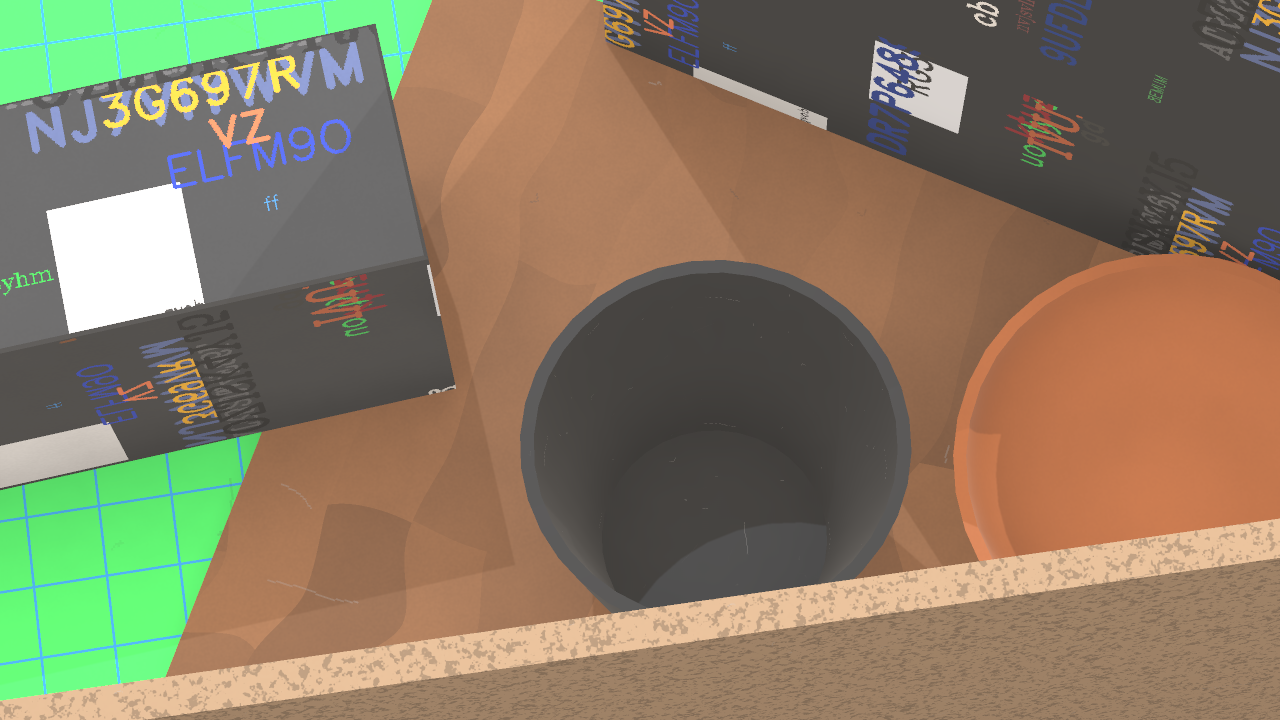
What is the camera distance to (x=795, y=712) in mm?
664

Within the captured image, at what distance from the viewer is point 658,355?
0.800 meters

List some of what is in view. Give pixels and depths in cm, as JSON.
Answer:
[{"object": "bowl", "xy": [1125, 409], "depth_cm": 83.9}]

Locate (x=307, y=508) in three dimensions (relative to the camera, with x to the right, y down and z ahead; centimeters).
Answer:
(-8.0, 3.6, 83.9)

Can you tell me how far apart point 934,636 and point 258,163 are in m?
0.221

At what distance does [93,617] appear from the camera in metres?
0.832

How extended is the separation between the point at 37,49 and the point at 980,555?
0.893 ft

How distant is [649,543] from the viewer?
2.724 ft

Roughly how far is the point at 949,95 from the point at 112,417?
0.209 metres

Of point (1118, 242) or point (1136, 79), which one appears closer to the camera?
point (1136, 79)

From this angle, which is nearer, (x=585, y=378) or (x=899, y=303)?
(x=585, y=378)

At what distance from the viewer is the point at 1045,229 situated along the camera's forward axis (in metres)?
0.859

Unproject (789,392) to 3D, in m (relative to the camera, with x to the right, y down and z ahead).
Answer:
(0.035, 0.008, 0.811)

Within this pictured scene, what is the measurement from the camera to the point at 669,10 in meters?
0.841

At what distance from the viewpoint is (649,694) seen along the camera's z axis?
63.3 centimetres

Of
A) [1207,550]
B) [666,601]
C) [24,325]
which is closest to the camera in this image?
[1207,550]

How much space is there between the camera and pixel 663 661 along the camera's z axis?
0.611 metres

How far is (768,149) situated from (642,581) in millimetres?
116
